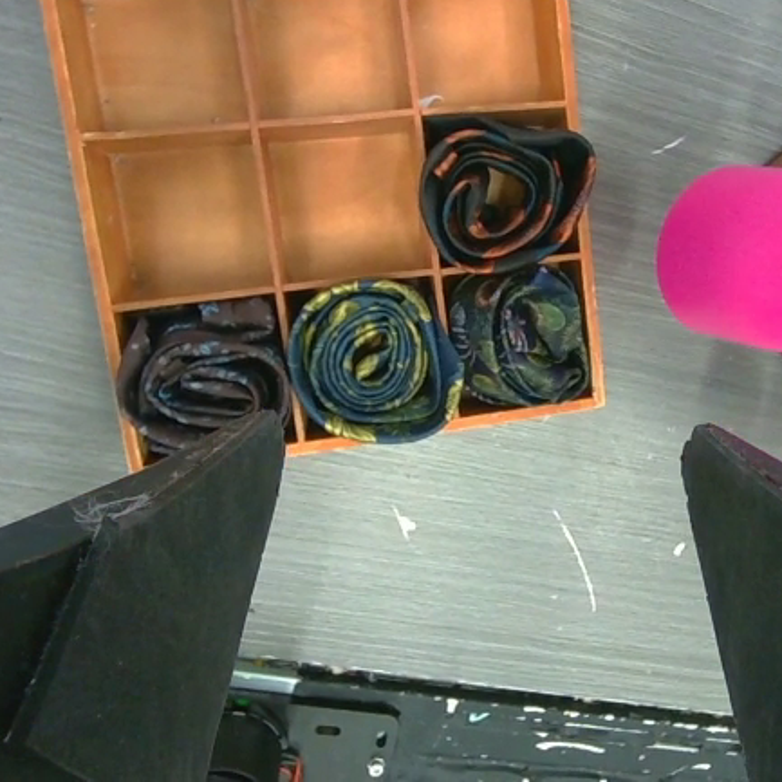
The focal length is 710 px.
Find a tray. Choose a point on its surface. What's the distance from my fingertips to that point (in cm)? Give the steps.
Where the fingertips would meet: at (480, 432), depth ≈ 14.9 cm
Tray: at (257, 67), depth ≈ 39.5 cm
Forward = object depth - fingertip depth = 39.5 - 14.9 = 24.6 cm
Right of the fingertips ≈ -12.9 cm
Down from the fingertips ≈ -17.7 cm
Distance = √(forward² + right² + down²) = √(24.6² + (-12.9)² + (-17.7)²) = 32.9 cm
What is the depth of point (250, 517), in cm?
13.1
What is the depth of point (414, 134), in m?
0.41
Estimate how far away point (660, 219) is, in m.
0.46
